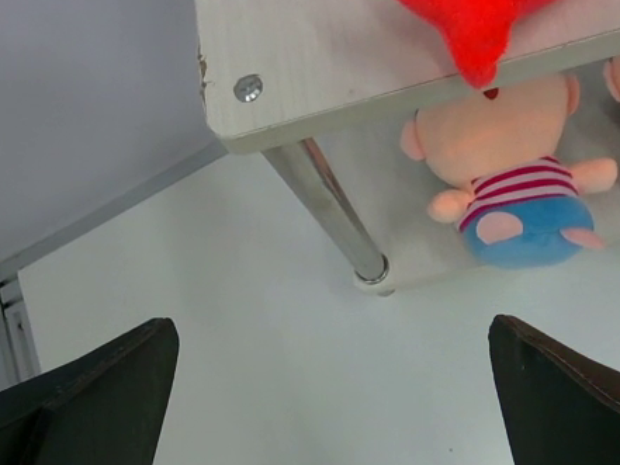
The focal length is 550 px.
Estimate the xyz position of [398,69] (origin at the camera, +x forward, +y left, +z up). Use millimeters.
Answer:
(202, -32, 59)

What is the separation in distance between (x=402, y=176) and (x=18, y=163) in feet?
1.255

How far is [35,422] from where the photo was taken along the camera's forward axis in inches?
3.20

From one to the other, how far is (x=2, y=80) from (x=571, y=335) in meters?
0.537

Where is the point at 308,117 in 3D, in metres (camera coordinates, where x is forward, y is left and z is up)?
(0.209, 0.000, 0.043)

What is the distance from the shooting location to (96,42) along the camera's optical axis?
479 millimetres

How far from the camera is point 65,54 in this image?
18.77 inches

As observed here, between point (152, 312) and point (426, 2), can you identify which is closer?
point (426, 2)

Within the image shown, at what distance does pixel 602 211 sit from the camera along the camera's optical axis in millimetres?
437

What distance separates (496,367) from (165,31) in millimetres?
452

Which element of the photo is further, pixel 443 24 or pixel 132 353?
pixel 443 24

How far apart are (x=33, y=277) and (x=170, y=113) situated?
26.5 cm

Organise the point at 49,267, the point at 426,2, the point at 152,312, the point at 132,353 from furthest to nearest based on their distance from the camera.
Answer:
the point at 49,267, the point at 152,312, the point at 426,2, the point at 132,353

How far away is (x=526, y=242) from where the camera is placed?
378 mm

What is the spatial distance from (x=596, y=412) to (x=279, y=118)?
0.156 meters

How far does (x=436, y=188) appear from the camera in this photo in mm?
484

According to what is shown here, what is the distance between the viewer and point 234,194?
615 millimetres

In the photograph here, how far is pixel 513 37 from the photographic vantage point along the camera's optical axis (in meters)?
0.194

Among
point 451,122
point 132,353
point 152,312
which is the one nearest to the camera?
point 132,353

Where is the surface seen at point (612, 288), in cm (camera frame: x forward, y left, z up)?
(47.5, -26.8, -5.0)

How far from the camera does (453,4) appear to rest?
0.548ft

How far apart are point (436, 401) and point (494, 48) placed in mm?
382

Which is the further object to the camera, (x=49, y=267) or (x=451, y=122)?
(x=49, y=267)
